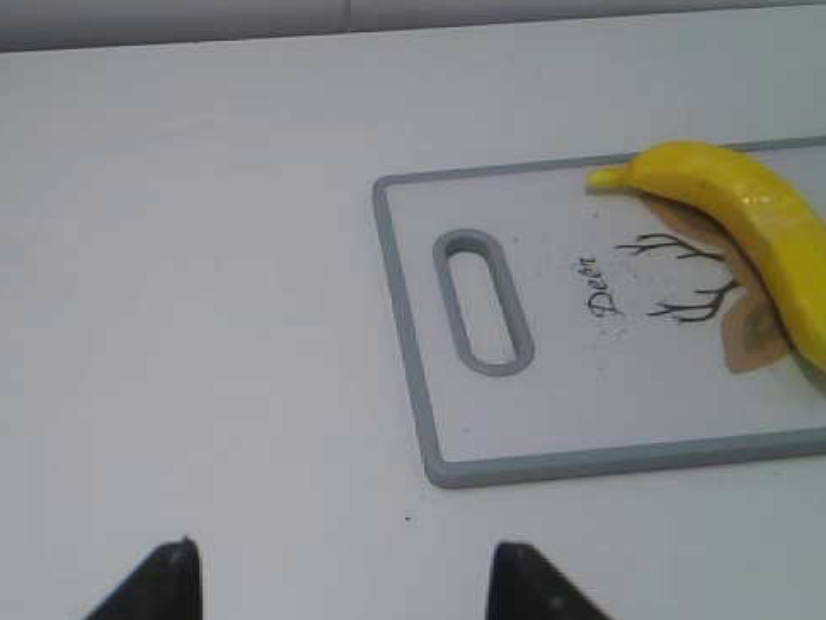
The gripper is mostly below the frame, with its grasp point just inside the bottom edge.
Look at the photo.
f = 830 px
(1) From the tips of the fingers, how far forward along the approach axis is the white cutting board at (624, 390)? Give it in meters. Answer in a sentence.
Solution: That'd be 0.288m.
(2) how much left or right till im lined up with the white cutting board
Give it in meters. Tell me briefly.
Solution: Something like 0.143m to the right.
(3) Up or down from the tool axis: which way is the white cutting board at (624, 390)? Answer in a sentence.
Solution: Shift down.
